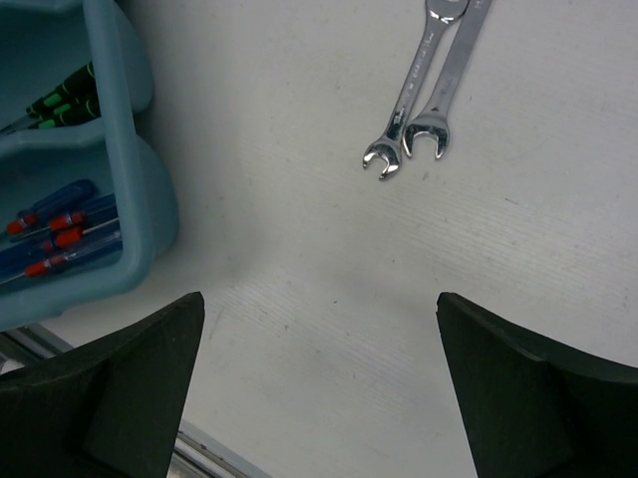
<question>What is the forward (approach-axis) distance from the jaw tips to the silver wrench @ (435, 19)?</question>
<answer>That'd be 242 millimetres.</answer>
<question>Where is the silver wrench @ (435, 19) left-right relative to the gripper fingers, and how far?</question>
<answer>That's 89 millimetres right.</answer>
